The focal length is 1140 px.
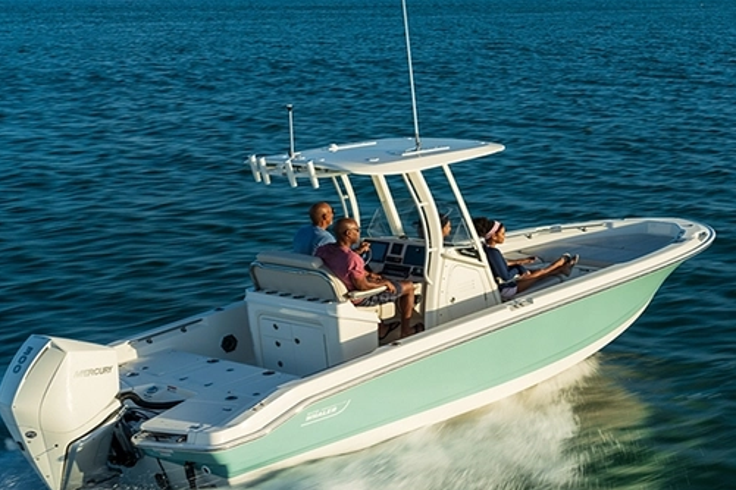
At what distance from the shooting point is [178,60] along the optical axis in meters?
42.4

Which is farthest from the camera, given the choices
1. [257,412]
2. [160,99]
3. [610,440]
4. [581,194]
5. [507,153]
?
[160,99]

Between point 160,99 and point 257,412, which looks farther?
point 160,99

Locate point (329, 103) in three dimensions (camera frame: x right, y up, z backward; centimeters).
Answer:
(-100, 370, -2979)

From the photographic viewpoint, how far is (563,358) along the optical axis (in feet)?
32.2

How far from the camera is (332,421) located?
26.5ft

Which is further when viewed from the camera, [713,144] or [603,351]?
[713,144]

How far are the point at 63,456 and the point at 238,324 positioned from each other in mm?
2370

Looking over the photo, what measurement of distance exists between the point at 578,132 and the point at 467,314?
1474 centimetres

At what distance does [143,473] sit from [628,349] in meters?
5.16

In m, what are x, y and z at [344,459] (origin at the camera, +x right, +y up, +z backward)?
(-0.17, -1.58, -8.35)

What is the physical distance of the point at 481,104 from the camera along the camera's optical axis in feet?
92.6

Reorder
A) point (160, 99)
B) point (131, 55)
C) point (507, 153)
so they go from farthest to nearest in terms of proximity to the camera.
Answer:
point (131, 55), point (160, 99), point (507, 153)

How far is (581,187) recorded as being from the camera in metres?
18.0

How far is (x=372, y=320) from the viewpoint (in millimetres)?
8682

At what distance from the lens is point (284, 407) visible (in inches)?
304

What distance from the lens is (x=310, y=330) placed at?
8.68 metres

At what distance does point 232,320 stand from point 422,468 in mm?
2163

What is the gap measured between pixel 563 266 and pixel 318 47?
41837 millimetres

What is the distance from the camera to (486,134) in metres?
23.6

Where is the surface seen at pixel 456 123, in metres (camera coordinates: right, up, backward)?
(1.96, 2.69, -25.22)

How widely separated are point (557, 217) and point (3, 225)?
7810 mm

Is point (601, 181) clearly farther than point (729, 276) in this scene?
Yes
